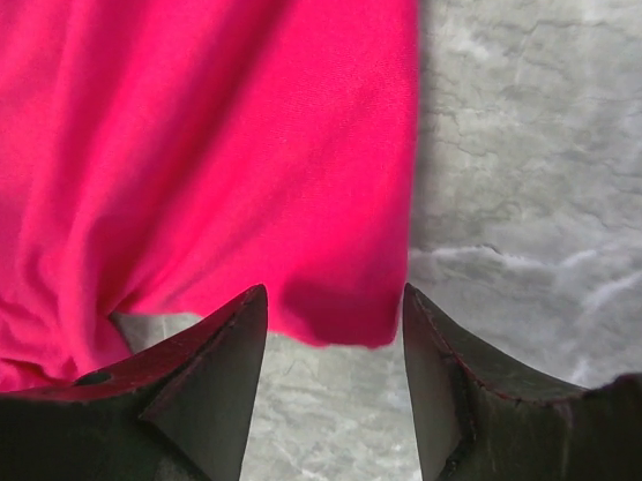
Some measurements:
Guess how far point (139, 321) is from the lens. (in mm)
211
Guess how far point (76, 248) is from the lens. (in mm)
166
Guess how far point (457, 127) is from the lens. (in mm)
137
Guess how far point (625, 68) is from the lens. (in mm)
118
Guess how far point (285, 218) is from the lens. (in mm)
158
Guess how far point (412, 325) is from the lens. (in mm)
119
